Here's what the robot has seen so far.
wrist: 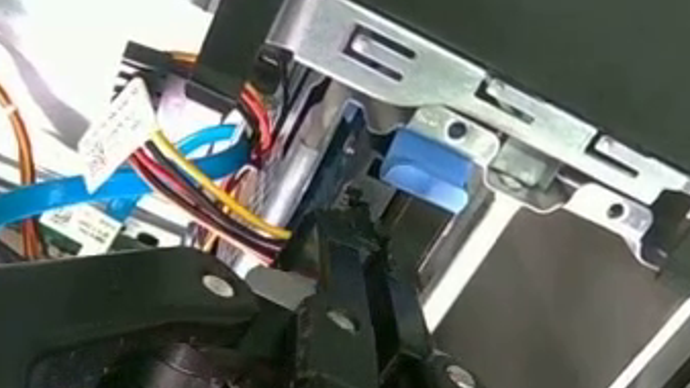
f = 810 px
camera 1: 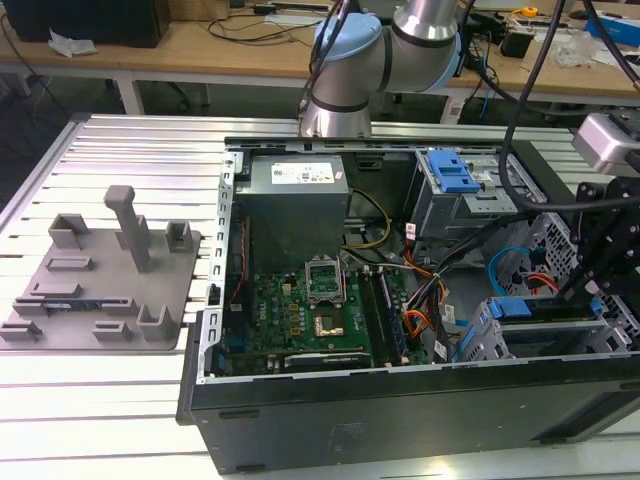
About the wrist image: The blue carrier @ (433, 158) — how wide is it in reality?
1.0 cm
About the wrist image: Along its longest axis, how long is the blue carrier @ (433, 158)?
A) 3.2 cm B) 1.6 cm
B) 1.6 cm
